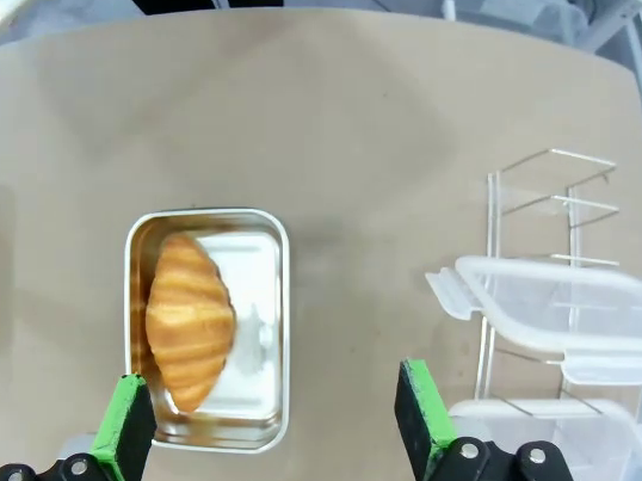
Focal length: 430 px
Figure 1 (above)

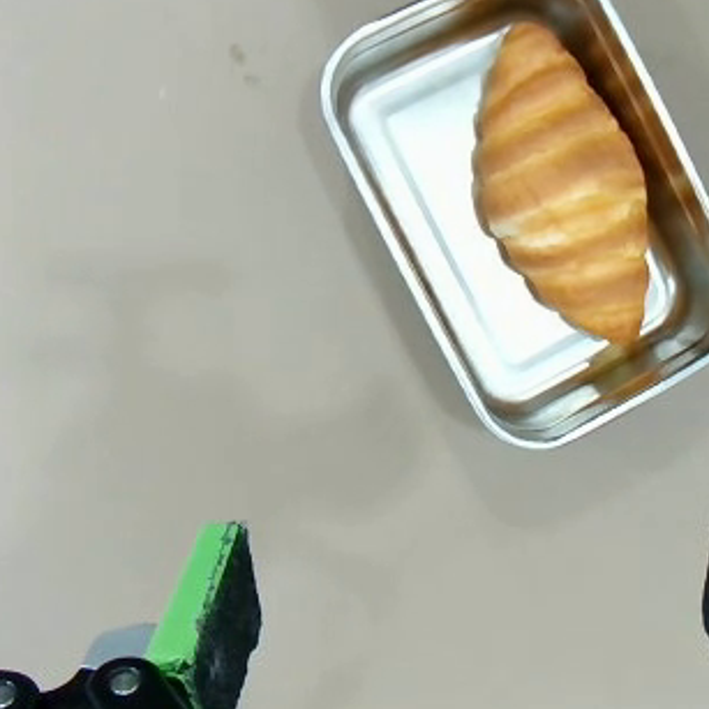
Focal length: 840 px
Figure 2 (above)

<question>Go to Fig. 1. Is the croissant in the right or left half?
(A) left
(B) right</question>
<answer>(A)</answer>
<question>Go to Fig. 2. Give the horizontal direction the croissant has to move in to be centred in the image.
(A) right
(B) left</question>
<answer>(B)</answer>
